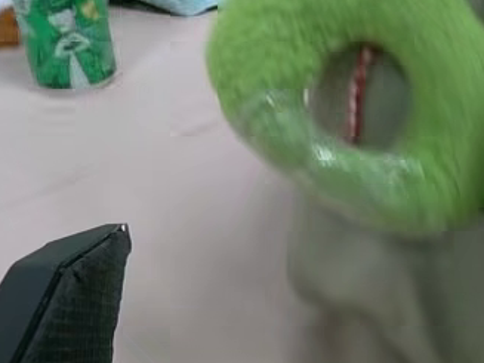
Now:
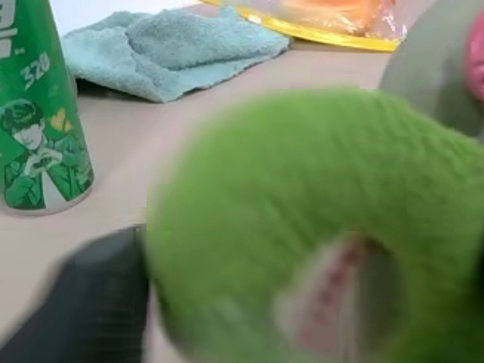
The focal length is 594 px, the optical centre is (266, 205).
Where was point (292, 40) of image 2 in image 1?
out of view
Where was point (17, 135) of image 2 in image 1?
[51, 18]
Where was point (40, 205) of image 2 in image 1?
[67, 85]
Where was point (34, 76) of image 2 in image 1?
out of view
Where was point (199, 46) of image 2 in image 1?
out of view
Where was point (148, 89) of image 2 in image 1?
[173, 2]
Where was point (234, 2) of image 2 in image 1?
out of view
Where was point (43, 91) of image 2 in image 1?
out of view
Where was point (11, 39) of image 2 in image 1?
out of view
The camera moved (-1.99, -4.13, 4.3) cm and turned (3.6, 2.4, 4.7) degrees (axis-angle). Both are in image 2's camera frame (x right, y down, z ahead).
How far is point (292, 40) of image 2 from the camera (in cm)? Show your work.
In image 1: out of view, so can't triangulate
Depth by eye ≈ 54.5 cm
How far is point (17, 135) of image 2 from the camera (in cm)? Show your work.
In image 1: (51, 18)
Lens distortion: small
Without the rotation = (51, 18) rotated by (-3.6, -2.4, -4.7) degrees = (13, 75)
Shift in y = 75 - 135 = -60 px
Pixels from centre = 75 - 205 = -130 px
Depth = (focal length * move down - pixels from centre * move ahead) / shift = (594 * (-4.13) - (-130) * 4.3) / (-60) = (-2453.22 - (-559)) / (-60) = -1894.22 / (-60) = 31.6 cm
